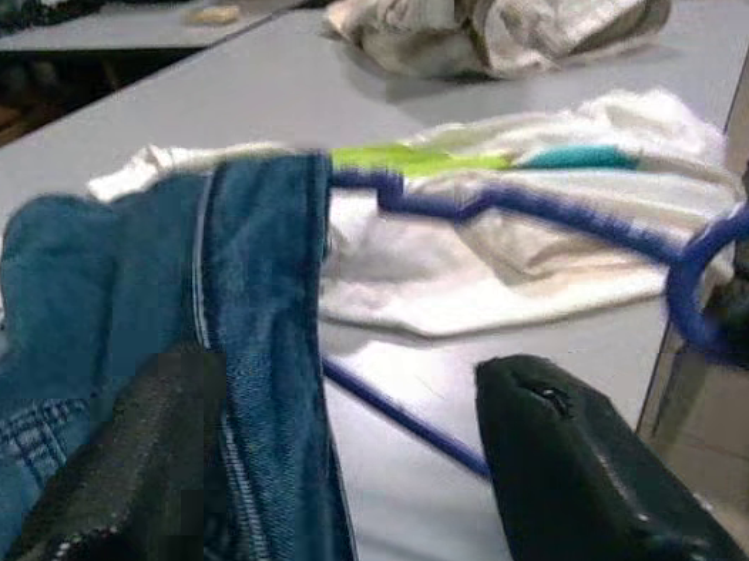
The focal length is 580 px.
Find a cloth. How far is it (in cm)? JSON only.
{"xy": [419, 32], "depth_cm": 58.9}
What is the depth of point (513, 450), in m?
0.084
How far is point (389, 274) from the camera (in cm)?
33.0
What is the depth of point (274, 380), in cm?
11.4
